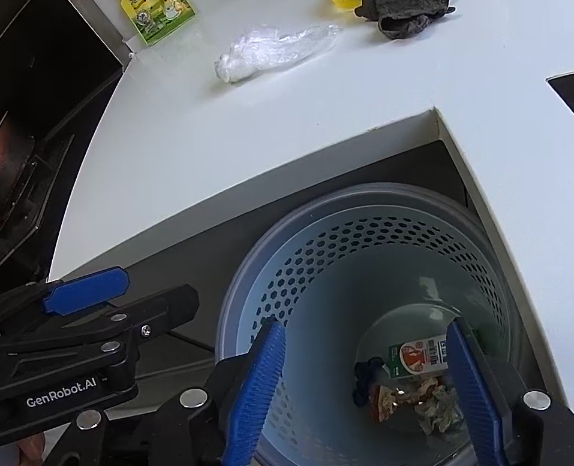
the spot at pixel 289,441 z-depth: 0.291m
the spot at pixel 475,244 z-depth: 0.257m
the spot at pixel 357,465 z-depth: 0.278m
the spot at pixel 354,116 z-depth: 0.282m
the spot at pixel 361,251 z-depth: 0.393m
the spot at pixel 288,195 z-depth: 0.338m
